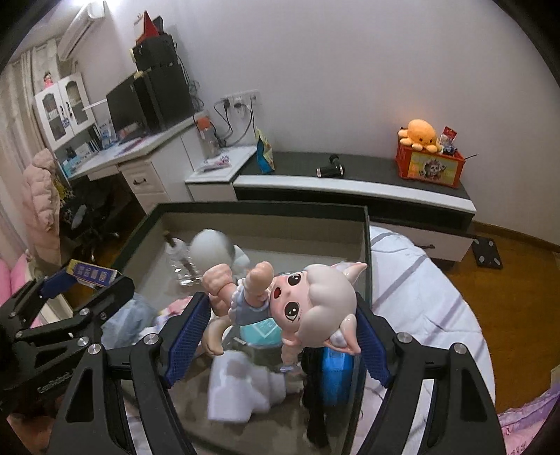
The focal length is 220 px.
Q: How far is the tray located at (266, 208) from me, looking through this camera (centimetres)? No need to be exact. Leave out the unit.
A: 24
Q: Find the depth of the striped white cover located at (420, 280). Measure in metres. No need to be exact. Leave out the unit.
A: 0.19
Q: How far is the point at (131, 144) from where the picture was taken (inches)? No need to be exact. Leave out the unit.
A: 39
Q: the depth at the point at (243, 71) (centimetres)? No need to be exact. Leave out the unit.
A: 89
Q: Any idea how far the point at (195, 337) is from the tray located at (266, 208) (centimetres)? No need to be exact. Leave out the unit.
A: 17
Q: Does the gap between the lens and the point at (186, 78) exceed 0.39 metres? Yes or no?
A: Yes
